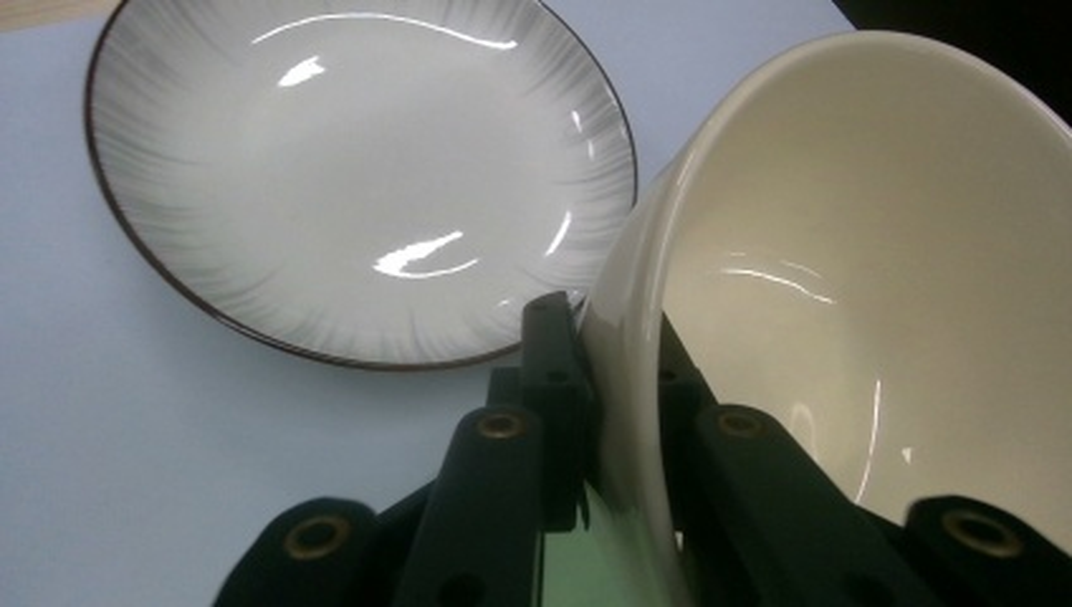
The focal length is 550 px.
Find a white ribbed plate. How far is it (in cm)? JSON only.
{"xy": [355, 178], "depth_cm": 20.1}
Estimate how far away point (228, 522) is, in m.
0.158
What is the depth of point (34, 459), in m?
0.148
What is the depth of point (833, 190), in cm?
11.5
